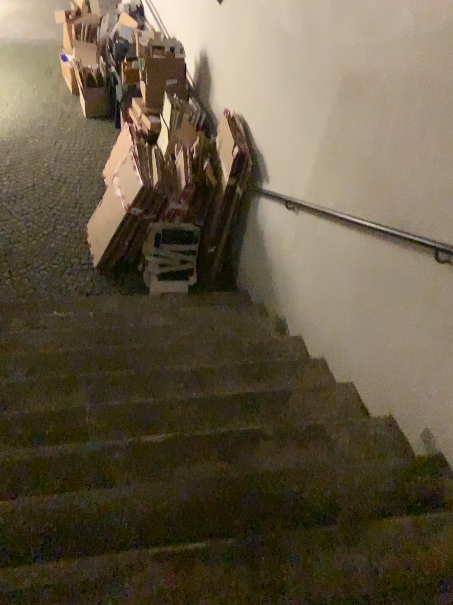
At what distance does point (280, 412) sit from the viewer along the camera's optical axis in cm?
293

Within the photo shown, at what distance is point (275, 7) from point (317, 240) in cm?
151

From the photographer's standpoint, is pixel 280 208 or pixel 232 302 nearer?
pixel 280 208

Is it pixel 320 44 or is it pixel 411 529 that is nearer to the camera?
pixel 411 529

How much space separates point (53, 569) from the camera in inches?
69.4

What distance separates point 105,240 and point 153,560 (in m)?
3.24

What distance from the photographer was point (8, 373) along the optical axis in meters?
3.16

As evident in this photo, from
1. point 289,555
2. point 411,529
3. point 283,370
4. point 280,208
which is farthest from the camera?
point 280,208

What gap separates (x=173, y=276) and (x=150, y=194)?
26.1 inches

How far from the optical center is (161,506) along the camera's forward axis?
84.3 inches

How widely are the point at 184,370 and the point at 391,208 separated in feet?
4.67

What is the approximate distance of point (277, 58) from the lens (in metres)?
3.70

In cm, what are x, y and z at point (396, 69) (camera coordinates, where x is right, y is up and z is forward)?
(72, 99, 253)

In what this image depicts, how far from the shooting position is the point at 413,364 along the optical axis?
8.38ft

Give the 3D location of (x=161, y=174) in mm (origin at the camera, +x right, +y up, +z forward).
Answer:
(-509, 1002, 4704)

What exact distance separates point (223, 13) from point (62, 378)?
10.3 feet

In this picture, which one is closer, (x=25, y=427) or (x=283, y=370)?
(x=25, y=427)

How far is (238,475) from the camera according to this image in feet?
7.66

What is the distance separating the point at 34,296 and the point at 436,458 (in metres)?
3.08

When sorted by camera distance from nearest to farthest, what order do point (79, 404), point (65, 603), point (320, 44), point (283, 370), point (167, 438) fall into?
point (65, 603) < point (167, 438) < point (79, 404) < point (320, 44) < point (283, 370)

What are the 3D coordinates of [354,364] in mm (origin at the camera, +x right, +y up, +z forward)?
(649, -316, 3069)

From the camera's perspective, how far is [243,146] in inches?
170

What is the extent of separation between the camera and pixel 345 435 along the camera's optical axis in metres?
2.70
